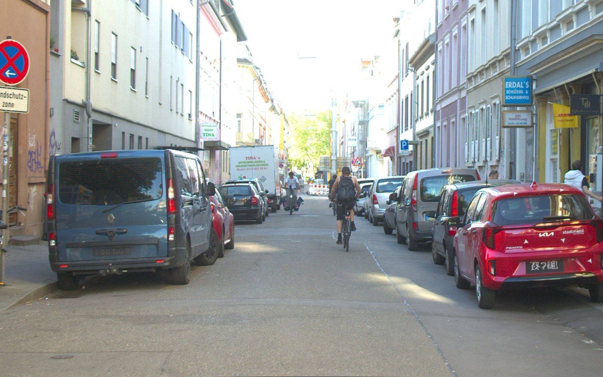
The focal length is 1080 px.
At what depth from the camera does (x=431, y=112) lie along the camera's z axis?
5851 centimetres

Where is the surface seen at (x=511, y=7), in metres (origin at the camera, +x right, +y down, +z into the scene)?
(6.58, -5.47, 33.38)

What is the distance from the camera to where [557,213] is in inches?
507

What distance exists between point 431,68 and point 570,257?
46.5m

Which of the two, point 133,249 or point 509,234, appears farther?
point 133,249

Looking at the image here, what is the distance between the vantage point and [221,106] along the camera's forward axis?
63824mm

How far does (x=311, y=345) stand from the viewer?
9.62 meters

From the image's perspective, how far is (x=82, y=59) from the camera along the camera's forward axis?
1052 inches

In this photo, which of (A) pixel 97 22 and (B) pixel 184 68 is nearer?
(A) pixel 97 22

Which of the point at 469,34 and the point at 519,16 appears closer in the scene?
the point at 519,16

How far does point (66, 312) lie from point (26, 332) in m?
1.68

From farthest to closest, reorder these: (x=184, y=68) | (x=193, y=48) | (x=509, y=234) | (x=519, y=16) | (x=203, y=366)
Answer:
(x=193, y=48), (x=184, y=68), (x=519, y=16), (x=509, y=234), (x=203, y=366)

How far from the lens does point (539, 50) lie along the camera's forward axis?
2879 centimetres

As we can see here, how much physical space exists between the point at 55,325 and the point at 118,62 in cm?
2138

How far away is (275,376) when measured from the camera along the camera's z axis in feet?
26.3

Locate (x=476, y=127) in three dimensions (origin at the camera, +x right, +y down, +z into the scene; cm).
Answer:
(663, -213, 4035)

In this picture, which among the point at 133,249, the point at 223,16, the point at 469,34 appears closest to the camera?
the point at 133,249

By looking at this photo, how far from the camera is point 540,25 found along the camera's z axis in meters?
29.5

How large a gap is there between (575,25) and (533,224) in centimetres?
1295

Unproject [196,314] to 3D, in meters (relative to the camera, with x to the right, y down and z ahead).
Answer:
(-1.14, 1.43, 11.88)

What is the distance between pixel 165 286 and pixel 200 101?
39.3 metres

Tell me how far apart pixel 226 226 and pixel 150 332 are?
33.0ft

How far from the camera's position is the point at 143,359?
880 cm
